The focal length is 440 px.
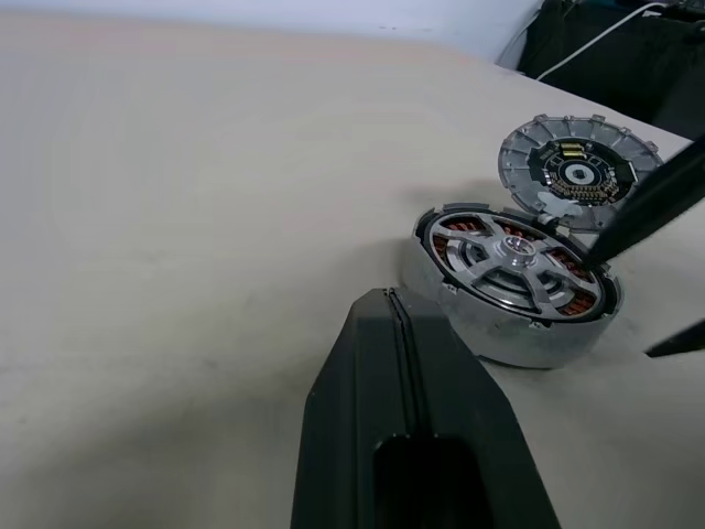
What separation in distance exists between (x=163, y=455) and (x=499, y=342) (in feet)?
0.39

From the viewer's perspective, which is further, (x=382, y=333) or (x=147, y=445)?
(x=147, y=445)

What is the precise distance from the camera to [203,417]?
126 mm

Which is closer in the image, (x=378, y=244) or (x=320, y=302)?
(x=320, y=302)

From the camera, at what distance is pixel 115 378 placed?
132mm

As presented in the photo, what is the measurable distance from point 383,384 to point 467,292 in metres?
0.10

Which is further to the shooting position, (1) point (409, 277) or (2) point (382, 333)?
(1) point (409, 277)

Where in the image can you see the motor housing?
[509,317]

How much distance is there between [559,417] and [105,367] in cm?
15.4

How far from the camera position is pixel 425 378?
0.212 feet

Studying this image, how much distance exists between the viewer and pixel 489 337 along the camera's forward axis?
0.535ft

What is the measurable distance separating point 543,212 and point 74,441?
21.5cm

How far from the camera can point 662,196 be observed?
0.474ft

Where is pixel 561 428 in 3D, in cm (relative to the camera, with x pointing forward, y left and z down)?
(14.9, -7.3, 5.6)

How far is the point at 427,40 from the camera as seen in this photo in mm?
844

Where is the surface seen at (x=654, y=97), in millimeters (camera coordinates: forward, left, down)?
(814, -579, -329)

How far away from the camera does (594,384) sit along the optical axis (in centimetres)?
17.1

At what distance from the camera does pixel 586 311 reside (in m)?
0.17
